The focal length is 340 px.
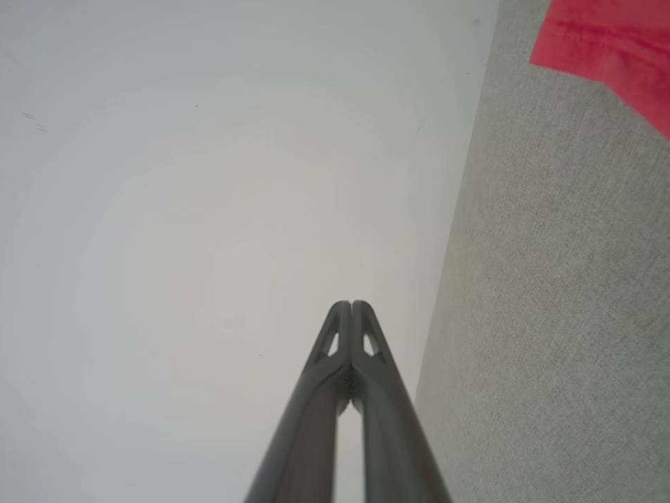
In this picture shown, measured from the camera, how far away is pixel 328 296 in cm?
66.8

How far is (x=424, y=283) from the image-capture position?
675 millimetres

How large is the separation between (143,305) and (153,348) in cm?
9.9

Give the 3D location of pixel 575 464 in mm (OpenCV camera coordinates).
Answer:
(130, 115, 177)

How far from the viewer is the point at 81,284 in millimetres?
595

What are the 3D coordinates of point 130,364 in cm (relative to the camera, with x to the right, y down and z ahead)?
(-39.8, 22.0, 67.8)

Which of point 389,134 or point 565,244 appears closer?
point 565,244

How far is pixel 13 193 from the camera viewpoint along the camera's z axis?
52.3cm

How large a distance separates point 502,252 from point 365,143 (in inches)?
13.73

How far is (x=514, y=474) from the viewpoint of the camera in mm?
240

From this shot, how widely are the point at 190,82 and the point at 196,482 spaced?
895 mm

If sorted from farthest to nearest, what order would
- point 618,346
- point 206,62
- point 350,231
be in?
1. point 350,231
2. point 206,62
3. point 618,346

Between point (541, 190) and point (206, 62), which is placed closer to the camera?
point (541, 190)

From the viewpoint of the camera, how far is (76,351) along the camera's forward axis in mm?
655

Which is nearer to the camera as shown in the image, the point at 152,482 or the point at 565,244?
the point at 565,244

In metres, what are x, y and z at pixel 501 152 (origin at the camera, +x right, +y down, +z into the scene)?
(0.133, -0.079, 0.269)

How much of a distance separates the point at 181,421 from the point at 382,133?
0.727 m

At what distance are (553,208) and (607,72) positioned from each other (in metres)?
0.090

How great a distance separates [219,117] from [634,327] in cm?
51.2

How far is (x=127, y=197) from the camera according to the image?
537 millimetres

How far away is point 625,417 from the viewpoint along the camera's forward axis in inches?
5.73

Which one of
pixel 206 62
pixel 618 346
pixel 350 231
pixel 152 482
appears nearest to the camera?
pixel 618 346

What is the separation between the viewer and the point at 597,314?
6.40 inches
